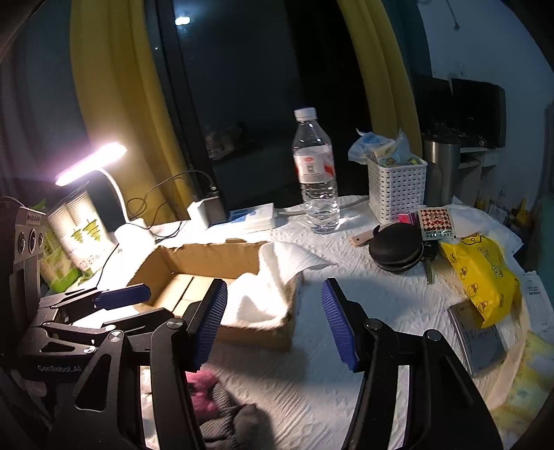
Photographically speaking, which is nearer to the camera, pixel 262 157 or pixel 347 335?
pixel 347 335

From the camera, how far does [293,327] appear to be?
0.229 meters

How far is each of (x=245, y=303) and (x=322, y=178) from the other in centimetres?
22.5

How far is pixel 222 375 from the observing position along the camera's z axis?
0.202 meters

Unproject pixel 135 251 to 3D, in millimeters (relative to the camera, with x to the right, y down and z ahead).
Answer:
(-355, 66, 462)

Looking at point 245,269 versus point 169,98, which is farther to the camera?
point 169,98

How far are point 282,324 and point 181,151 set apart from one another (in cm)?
62.4

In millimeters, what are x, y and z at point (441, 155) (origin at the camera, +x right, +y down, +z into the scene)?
(319, -133, 296)

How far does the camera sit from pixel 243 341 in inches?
8.53

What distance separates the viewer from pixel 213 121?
74.3 cm

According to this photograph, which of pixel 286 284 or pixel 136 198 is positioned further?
pixel 136 198

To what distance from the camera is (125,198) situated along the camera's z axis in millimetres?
560

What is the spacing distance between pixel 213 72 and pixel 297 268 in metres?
0.796

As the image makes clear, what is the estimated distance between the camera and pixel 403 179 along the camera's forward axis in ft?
1.041

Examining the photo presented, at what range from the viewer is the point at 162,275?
35.1 centimetres

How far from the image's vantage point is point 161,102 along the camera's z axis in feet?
1.595

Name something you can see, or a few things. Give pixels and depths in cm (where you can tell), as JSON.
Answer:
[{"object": "towel", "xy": [263, 294], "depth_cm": 24.5}, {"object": "lit desk lamp", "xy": [92, 163]}, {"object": "yellow bag", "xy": [481, 277]}, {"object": "box", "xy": [208, 256], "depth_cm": 32.9}]

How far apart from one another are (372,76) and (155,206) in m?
0.942
